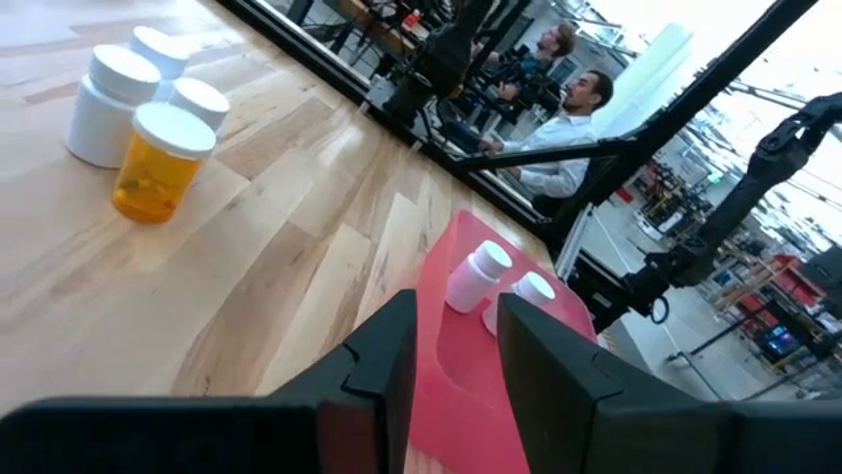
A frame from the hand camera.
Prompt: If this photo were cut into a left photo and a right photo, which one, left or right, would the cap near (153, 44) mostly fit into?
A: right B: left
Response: B

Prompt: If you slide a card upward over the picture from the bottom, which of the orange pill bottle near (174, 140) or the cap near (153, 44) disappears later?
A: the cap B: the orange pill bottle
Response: A

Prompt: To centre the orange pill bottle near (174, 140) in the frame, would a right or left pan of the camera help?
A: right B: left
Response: B

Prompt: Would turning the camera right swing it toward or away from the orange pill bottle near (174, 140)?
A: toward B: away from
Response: B

